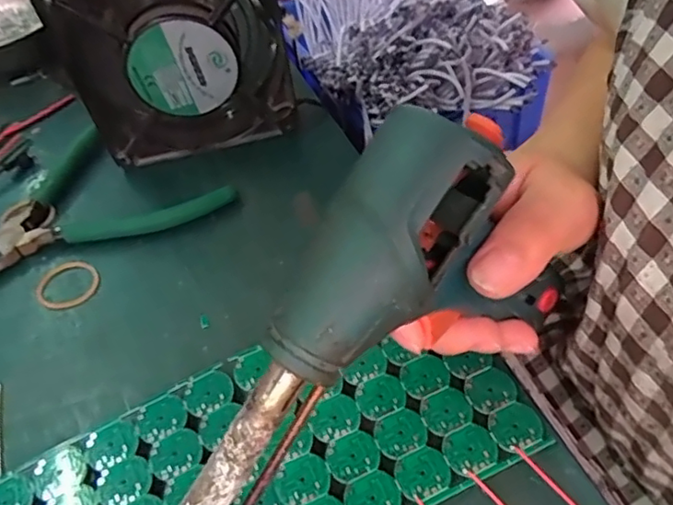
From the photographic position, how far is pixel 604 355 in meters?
0.224

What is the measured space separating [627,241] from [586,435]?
0.460 feet

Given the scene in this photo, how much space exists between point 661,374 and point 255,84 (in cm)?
30.3

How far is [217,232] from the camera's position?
33.0 cm

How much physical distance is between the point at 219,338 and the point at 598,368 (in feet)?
0.565

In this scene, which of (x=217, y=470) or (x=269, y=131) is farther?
(x=269, y=131)

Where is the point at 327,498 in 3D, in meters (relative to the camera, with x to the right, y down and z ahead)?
(-0.003, 0.094, 0.220)

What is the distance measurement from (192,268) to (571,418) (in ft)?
0.720

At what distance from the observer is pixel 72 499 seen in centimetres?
23.0

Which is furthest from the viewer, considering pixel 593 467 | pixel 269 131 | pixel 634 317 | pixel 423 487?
pixel 269 131

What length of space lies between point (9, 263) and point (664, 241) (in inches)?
12.62

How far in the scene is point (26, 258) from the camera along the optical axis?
0.329m

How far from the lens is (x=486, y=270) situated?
184mm

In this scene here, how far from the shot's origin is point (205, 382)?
0.849ft

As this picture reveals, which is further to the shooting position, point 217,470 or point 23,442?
point 23,442

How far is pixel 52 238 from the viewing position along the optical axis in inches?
12.92

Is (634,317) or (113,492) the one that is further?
(113,492)

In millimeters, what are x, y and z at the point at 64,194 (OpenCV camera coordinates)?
(-168, -36, 361)

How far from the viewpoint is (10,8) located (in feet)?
1.674

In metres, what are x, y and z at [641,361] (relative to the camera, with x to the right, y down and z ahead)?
(0.109, 0.039, 0.201)

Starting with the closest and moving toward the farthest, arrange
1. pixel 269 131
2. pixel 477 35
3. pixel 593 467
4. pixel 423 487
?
1. pixel 423 487
2. pixel 593 467
3. pixel 269 131
4. pixel 477 35

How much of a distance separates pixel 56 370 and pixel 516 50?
0.782 m

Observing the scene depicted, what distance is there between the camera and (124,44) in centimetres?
31.3
